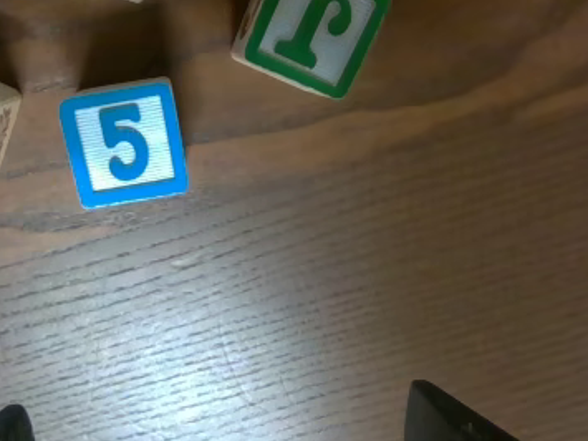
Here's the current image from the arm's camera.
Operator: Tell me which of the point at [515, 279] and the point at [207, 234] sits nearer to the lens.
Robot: the point at [207, 234]
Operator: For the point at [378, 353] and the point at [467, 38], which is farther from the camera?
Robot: the point at [378, 353]
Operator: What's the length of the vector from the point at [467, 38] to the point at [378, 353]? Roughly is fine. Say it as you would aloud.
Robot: one hundred fourteen millimetres
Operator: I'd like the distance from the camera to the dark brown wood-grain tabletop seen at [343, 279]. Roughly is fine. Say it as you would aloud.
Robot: one hundred ninety-eight millimetres
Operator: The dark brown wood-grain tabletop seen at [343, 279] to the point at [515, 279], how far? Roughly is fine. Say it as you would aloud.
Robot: sixty-five millimetres
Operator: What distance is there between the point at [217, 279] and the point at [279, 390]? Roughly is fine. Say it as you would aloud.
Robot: fifty-three millimetres
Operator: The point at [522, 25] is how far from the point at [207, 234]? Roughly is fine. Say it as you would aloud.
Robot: one hundred nineteen millimetres
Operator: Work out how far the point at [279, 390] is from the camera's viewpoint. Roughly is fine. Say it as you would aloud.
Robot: two hundred seven millimetres
